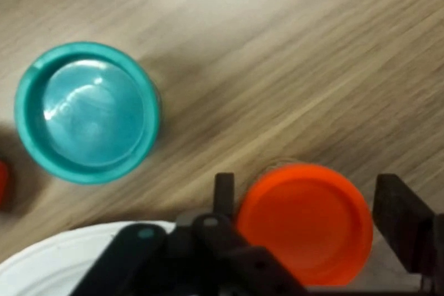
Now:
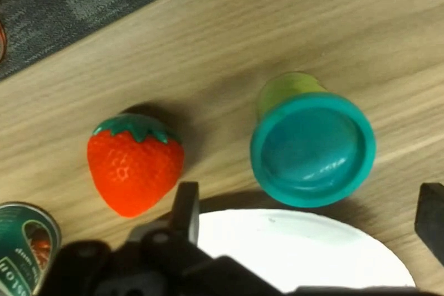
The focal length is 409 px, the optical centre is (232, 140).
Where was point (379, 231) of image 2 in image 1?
hidden
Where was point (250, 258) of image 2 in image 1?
out of view
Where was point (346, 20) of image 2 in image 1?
[154, 4]
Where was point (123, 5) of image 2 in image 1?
hidden
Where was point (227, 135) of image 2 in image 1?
hidden
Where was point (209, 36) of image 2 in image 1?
[22, 46]
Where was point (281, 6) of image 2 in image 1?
[84, 3]
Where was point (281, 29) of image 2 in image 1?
[91, 26]
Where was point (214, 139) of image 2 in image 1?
hidden
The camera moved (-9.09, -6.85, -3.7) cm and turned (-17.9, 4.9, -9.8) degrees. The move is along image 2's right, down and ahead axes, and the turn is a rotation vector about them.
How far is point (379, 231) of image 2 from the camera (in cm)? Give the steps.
In image 1: hidden, so can't triangulate
Depth ≈ 25.4 cm
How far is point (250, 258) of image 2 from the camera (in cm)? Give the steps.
In image 1: out of view, so can't triangulate
Depth ≈ 24.8 cm
